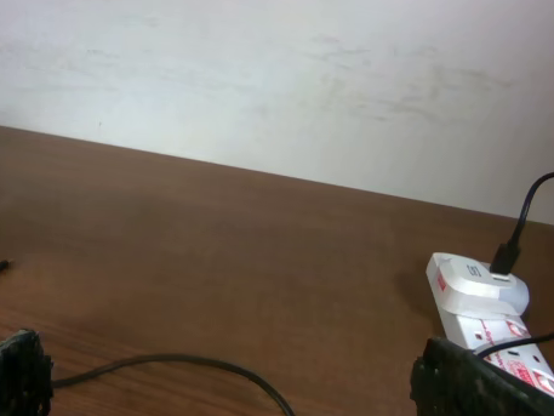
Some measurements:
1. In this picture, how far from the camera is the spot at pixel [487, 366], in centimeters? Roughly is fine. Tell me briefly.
In camera coordinates, the spot at pixel [487, 366] has a depth of 8 cm.
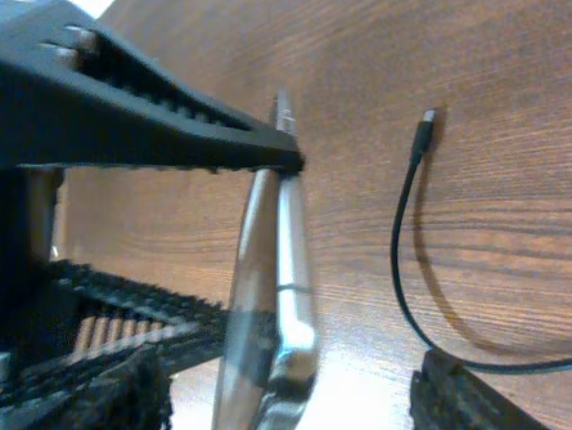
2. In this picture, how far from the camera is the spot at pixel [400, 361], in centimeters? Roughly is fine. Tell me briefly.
In camera coordinates, the spot at pixel [400, 361] has a depth of 25 cm.
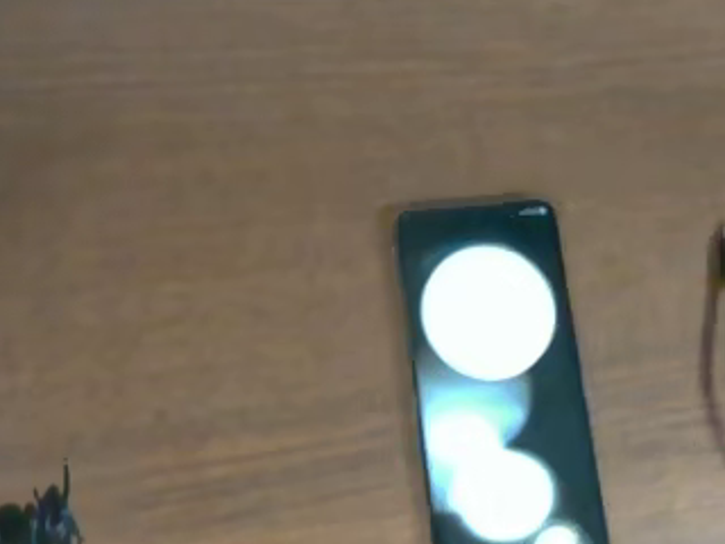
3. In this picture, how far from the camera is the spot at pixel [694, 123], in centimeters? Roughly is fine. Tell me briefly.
In camera coordinates, the spot at pixel [694, 123] has a depth of 34 cm.
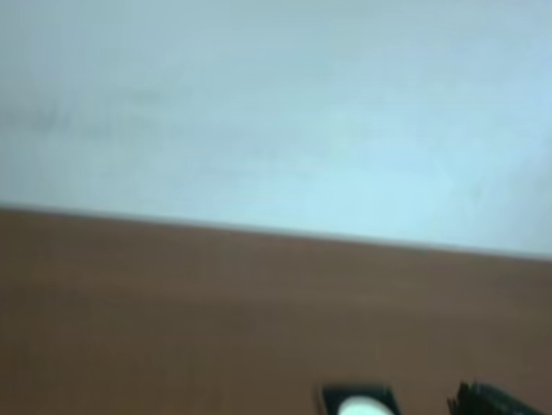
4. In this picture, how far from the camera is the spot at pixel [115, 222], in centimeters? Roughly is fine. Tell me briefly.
In camera coordinates, the spot at pixel [115, 222] has a depth of 65 cm.
